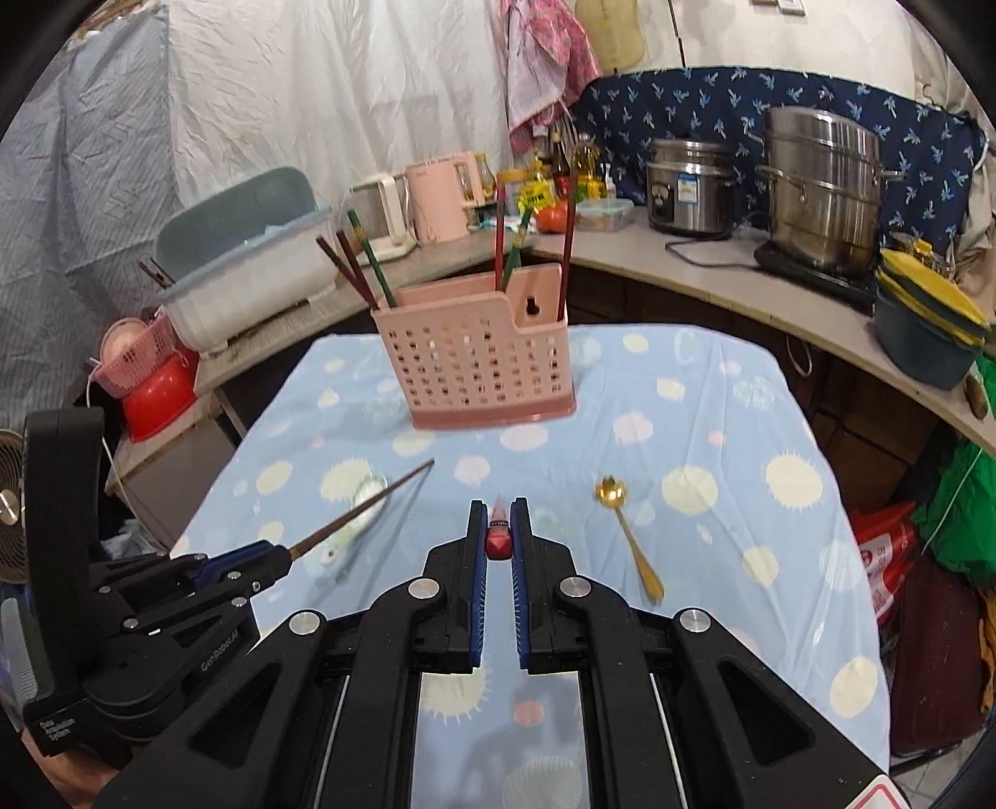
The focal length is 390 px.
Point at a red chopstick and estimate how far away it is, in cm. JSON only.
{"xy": [572, 200], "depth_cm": 31.7}
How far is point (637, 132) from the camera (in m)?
0.983
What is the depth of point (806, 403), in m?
0.578
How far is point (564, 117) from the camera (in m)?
1.071
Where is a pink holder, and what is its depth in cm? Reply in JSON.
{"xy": [475, 355], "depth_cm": 36.7}
